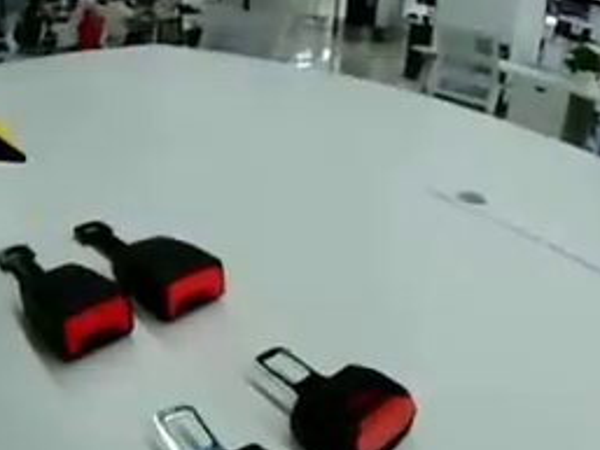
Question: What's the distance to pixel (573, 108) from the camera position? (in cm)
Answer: Approx. 280.2 cm

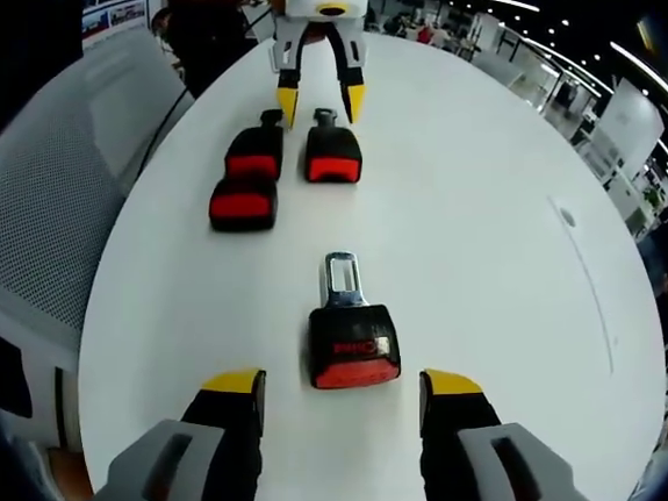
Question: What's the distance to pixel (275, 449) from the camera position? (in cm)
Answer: Approx. 11.2 cm

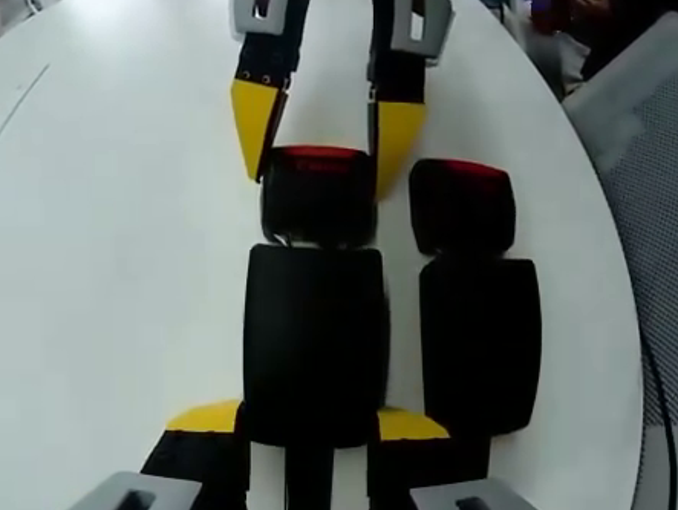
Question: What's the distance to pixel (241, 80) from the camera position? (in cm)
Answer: Approx. 12.4 cm

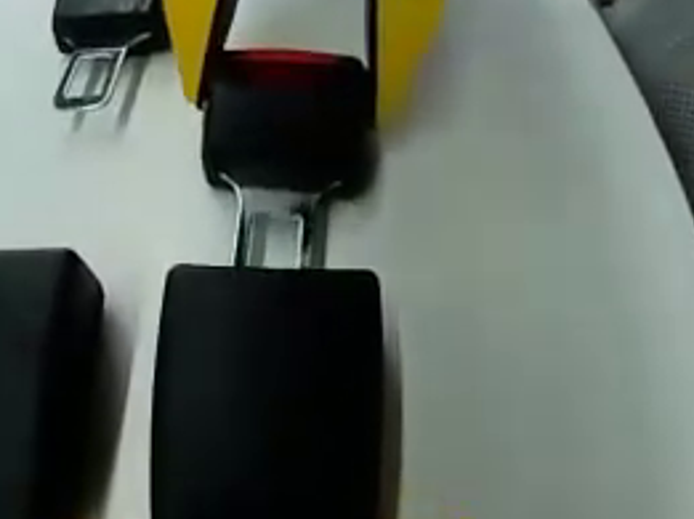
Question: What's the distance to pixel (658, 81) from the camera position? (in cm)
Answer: Approx. 23.8 cm

